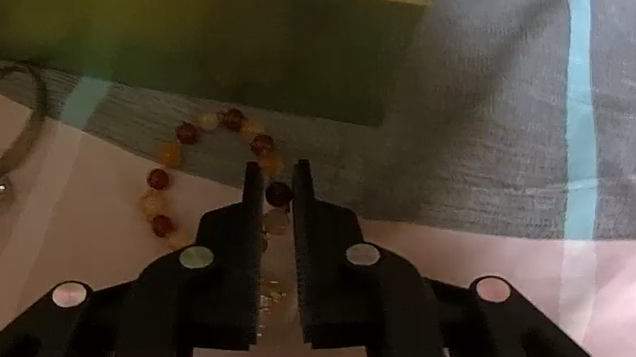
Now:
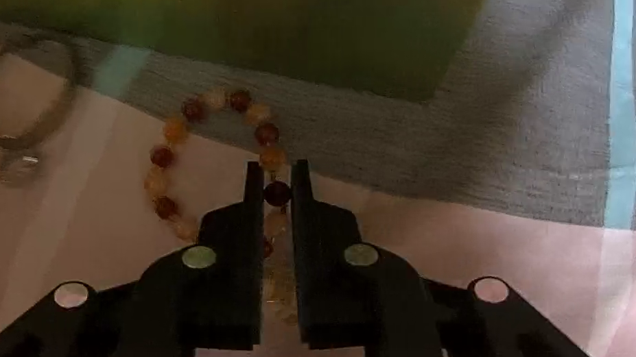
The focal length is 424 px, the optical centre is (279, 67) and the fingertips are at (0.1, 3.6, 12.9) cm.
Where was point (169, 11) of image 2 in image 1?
[126, 45]
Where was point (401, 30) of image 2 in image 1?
[347, 60]
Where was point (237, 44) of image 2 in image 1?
[192, 75]
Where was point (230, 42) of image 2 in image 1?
[185, 73]
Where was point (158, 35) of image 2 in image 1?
[117, 67]
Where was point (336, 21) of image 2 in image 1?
[284, 52]
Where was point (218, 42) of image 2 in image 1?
[174, 74]
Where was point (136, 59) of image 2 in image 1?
[98, 90]
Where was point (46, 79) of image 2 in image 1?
[15, 110]
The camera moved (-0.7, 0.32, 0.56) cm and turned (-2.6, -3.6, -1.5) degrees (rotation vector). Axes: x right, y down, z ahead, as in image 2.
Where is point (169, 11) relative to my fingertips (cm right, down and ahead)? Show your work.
Same point in image 1: (126, 45)
Lens distortion: too large to triangulate
Depth by eye ≈ 13.5 cm
Right of the camera = (x − centre x) × depth / focal length = (169 − 279) × 13.5 / 424 = -3.5 cm
Down from the camera = (y − centre y) × depth / focal length = (11 − 67) × 13.5 / 424 = -1.8 cm
From the fingertips = (right, down, depth) − fingertips = (-3.5, -1.8, 13.5) − (0.1, 3.6, 12.9) = (-3.6, -5.4, 0.6) cm
Is that point where the fingertips would close? no
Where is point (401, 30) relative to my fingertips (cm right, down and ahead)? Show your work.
Same point in image 1: (347, 60)
Lens distortion: too large to triangulate
Depth by eye ≈ 11.2 cm
Right of the camera = (x − centre x) × depth / focal length = (401 − 279) × 11.2 / 424 = 3.2 cm
Down from the camera = (y − centre y) × depth / focal length = (30 − 67) × 11.2 / 424 = -1.0 cm
From the fingertips = (right, down, depth) − fingertips = (3.2, -1.0, 11.2) − (0.1, 3.6, 12.9) = (3.1, -4.6, -1.7) cm
Is that point where the fingertips would close? no
